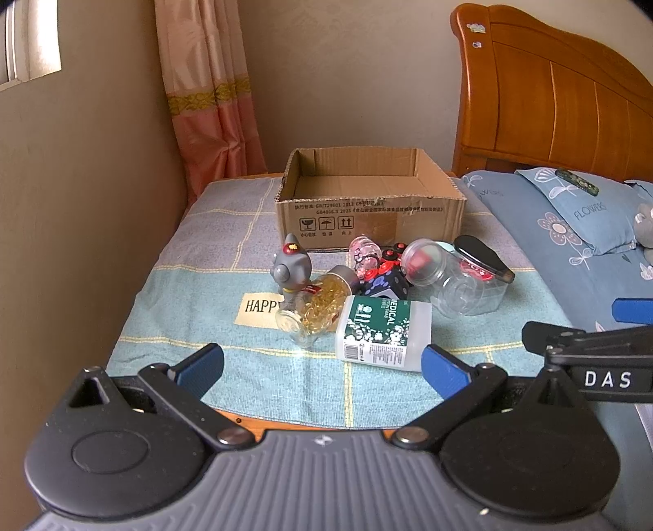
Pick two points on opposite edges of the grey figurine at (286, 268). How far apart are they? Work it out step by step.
Physical size: about 4.2 cm
Edge pixels: (271, 275), (310, 259)
Apparent size = sqrt((310 - 271)^2 + (275 - 259)^2) = 42 px
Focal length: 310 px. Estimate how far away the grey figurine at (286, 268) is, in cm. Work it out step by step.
Distance = focal length * physical size / apparent size = 310 * 4.2 / 42 = 31.0 cm
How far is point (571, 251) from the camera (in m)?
0.562
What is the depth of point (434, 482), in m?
0.044
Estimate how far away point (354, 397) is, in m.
0.251
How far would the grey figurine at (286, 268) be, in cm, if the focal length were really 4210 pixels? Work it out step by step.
Distance = focal length * physical size / apparent size = 4210 * 4.2 / 42 = 421.0 cm
